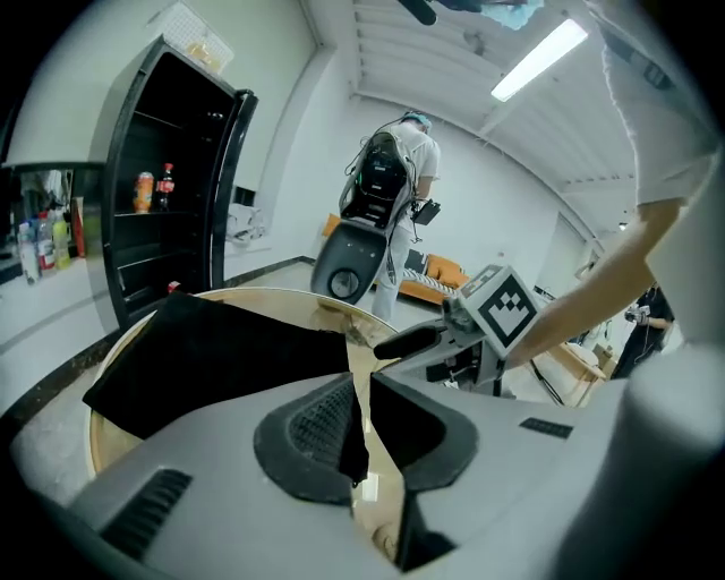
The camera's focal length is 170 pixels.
Is the separation between the surface at column 395, row 320 and the camera under 1.2 meters? no
Which is closer: the surface at column 470, row 253, the surface at column 397, row 326? Looks like the surface at column 397, row 326.
So how far away from us is the surface at column 387, row 383 in this picture? Use meters. I'd say 0.09 meters.
Determine whether the surface at column 207, row 245 is positioned farther from the camera than the surface at column 247, row 248. no
